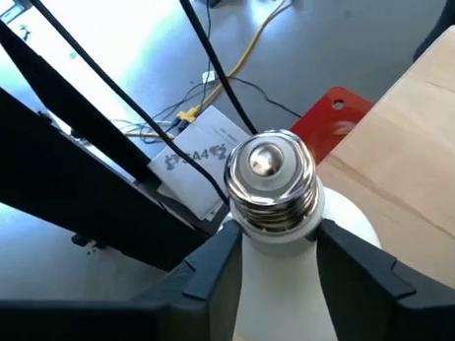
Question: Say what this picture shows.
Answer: A white light bulb with a silver screw base sits between two black gripper fingers, beside a light wooden surface.

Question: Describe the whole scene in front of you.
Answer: Your black gripper fingers are on either side of a white bulb whose metal screw base points toward the camera. A light wooden surface and a red piece with a hole are to the right, while black frame parts are on the left. Behind them, yellow and black cables and a white label with dark markings can be seen over a grey, shiny floor.

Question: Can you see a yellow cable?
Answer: Yes, there is one.

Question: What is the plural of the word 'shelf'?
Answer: The plural of 'shelf' is 'shelves'.

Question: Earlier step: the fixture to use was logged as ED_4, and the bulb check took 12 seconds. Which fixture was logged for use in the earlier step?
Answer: The fixture logged for use was ED_4.

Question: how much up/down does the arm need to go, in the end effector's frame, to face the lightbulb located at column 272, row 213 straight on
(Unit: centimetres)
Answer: up: 1.5

